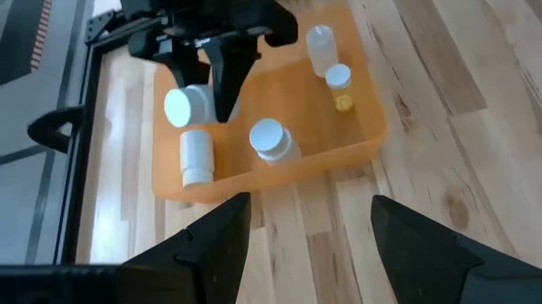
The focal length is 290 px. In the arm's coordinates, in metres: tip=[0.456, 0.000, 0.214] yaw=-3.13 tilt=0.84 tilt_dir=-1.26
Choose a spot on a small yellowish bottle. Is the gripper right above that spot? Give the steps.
Small yellowish bottle: pixel (337, 75)
Where the gripper would land: (365, 265)
Error right in the image ≈ -0.002 m
Error up in the image ≈ 0.179 m
Image right, in the arm's axes = (cos(yaw), sin(yaw)) = (cos(-3.13), sin(-3.13)) = (-1.000, -0.012)
Image up, in the arm's axes = (-sin(yaw), cos(yaw)) = (0.012, -1.000)
Move = error right * image right + error up * image up = -0.002 * (-1.000, -0.012) + 0.179 * (0.012, -1.000) = (0.004, -0.179) m
Goal = tip + move = (0.456, 0.000) + (0.004, -0.179) = (0.460, -0.179) m
Distance to move = sqrt(0.004^2 + (-0.179)^2) = 0.179 m
Lined up (within 0.02 m)? 0.179 >= 0.02, so no
